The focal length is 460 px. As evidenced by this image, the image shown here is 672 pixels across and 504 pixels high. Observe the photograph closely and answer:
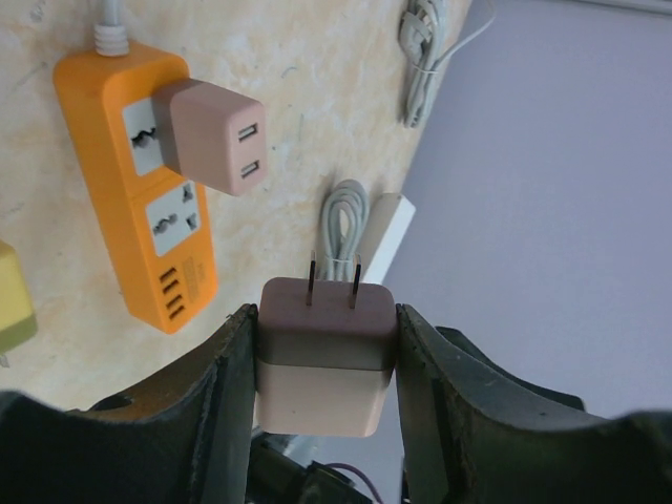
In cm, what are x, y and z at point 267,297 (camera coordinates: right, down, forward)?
(-2.0, 1.3, 12.9)

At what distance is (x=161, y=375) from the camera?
0.283ft

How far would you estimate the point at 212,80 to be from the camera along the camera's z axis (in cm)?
27.0

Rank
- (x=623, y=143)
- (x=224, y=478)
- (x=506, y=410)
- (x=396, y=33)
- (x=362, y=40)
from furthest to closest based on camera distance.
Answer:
(x=623, y=143), (x=396, y=33), (x=362, y=40), (x=224, y=478), (x=506, y=410)

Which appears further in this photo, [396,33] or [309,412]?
[396,33]

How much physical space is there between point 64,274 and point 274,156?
18.4cm

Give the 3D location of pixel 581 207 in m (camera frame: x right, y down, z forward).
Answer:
(0.374, -0.068, 0.696)

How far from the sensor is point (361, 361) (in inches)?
5.02

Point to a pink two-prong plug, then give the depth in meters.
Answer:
[327,363], 0.127 meters

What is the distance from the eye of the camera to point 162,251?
0.787 ft

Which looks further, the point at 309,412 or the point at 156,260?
the point at 156,260

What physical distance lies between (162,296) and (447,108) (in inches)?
25.59

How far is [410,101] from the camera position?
56.6 cm

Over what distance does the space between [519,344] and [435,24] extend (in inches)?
19.35

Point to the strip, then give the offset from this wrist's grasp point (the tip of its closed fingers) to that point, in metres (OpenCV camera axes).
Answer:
(149, 198), offset (-0.088, -0.045, 0.070)

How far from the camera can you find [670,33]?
663 mm

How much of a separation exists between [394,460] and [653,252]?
526mm

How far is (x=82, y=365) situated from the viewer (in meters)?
0.260

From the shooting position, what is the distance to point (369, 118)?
504mm
